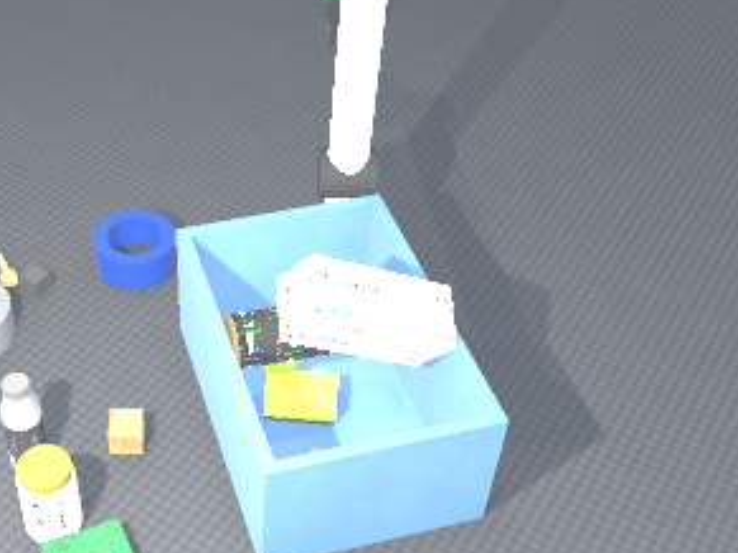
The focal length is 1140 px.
Distance (the box at [363, 310], the spot at [384, 412]) ... 0.8 feet
distance from camera to the bottle at [21, 417] ... 4.0 feet
camera-to-box at [363, 310] distance ... 3.9 feet
camera-to-spot at [683, 310] distance ... 5.2 feet
